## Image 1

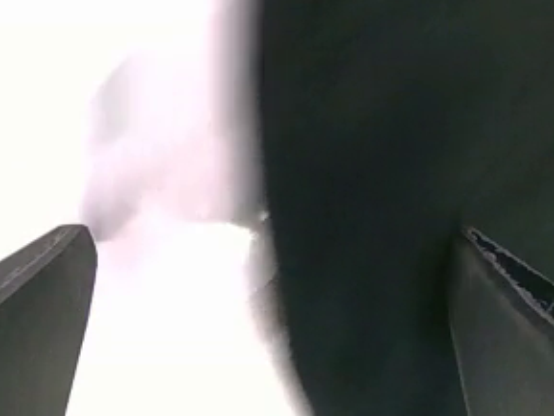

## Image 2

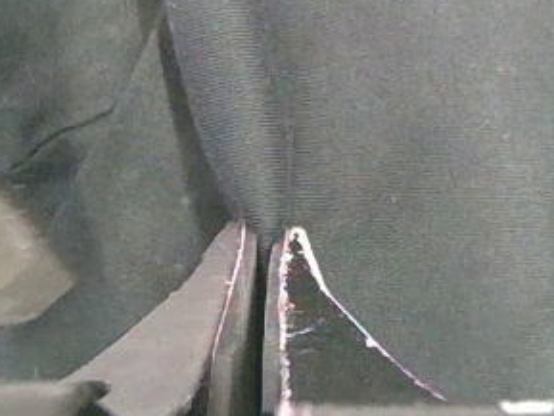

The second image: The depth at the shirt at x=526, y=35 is seventeen centimetres.
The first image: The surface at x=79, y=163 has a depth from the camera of fifteen centimetres.
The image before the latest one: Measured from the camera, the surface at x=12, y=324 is eleven centimetres away.
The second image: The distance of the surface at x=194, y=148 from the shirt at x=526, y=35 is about eight centimetres.
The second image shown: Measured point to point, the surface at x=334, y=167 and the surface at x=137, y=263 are five centimetres apart.
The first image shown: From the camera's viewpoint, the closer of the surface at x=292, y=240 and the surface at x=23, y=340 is the surface at x=23, y=340.
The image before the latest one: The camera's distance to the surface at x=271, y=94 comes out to fourteen centimetres.
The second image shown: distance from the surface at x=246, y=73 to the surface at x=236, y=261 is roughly five centimetres
